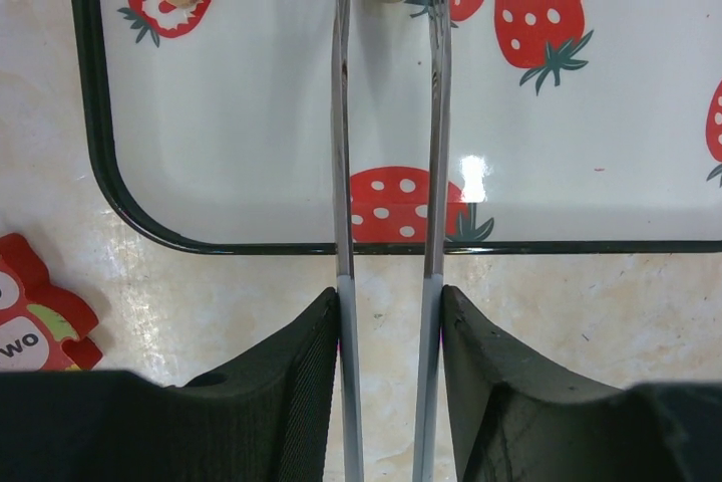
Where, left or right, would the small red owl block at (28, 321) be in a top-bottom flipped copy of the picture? left
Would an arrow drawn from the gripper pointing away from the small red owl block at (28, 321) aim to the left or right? right
